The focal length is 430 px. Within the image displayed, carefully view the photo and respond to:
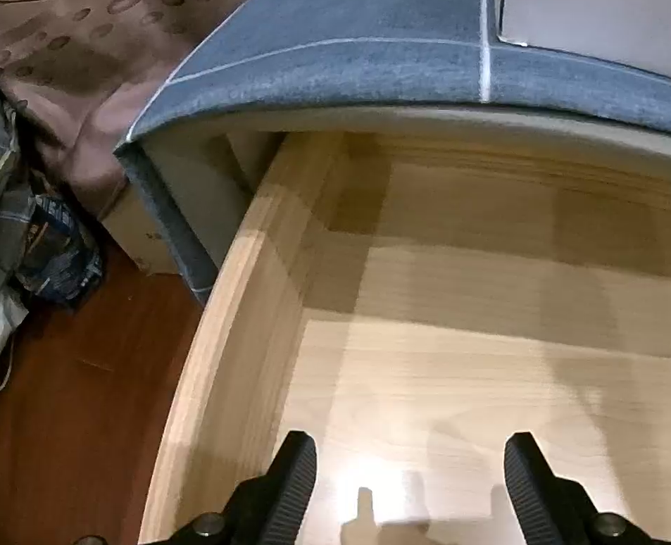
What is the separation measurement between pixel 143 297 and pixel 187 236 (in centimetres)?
58.7

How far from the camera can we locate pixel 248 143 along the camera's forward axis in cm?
21.7

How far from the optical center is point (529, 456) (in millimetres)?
88

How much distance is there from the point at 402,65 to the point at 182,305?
2.159ft

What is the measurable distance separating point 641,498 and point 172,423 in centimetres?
23.3

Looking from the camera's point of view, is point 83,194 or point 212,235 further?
point 83,194

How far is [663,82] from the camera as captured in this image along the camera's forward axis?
0.114m

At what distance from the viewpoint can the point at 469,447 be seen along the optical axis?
0.663 ft

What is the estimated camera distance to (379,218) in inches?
11.52

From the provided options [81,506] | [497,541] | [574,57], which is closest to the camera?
[574,57]

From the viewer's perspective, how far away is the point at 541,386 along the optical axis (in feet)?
0.693

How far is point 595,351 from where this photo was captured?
0.215 m

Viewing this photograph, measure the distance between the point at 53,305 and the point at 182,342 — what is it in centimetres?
38.3

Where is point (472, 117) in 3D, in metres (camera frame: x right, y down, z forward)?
(0.041, -0.049, 0.125)

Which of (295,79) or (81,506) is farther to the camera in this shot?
(81,506)

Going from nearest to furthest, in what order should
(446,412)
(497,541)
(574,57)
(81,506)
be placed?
1. (574,57)
2. (497,541)
3. (446,412)
4. (81,506)

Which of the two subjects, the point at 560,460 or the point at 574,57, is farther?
the point at 560,460

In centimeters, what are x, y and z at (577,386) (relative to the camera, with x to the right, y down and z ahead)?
(13.3, 6.2, 20.6)

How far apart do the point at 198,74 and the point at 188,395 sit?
13.0 centimetres

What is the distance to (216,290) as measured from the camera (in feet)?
0.627

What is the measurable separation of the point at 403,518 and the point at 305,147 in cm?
20.7

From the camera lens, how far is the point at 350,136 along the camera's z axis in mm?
307

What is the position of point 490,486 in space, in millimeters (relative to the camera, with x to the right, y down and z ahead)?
(76, 107, 189)
